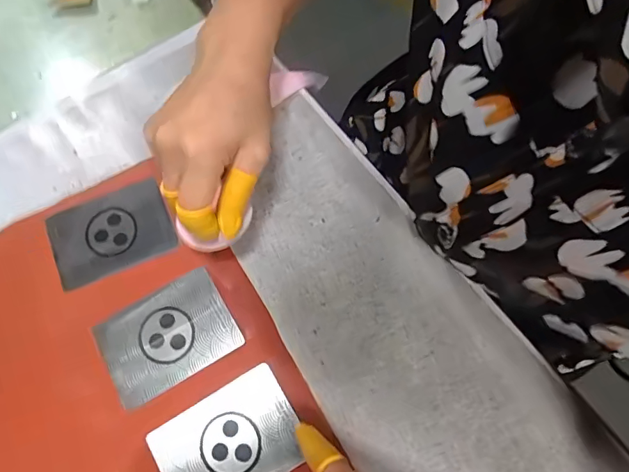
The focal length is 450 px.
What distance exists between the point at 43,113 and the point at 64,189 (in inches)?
3.02

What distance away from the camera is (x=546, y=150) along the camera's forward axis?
20.6 cm

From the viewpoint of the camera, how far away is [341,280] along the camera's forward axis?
0.323m

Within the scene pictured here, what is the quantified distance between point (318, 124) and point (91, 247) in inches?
7.79

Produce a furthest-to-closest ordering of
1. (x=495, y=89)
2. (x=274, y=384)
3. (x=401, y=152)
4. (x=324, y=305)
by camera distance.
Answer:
(x=401, y=152), (x=324, y=305), (x=274, y=384), (x=495, y=89)

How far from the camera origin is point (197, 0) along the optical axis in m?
0.416

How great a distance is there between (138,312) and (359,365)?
15.4 centimetres

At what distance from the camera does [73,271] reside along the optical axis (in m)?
0.304

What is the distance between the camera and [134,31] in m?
0.404

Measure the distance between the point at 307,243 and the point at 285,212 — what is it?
0.030 metres

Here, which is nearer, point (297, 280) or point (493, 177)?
point (493, 177)

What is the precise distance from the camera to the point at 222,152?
246 mm

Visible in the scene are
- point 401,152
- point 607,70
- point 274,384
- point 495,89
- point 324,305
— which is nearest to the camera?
point 607,70

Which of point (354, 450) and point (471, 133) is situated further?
point (354, 450)

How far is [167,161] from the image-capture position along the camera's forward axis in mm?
247

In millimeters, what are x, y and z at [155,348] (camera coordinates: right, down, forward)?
(-106, 75, 290)

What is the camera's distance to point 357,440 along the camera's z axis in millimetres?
287

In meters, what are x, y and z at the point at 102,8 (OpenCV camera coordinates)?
(-0.197, -0.212, 0.402)

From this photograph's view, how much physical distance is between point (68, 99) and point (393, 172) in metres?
0.300

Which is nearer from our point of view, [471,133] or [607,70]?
[607,70]

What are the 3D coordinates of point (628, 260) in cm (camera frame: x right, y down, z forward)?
(11.4, 0.9, 17.7)

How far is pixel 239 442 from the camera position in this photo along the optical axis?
274mm

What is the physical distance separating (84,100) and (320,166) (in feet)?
0.678
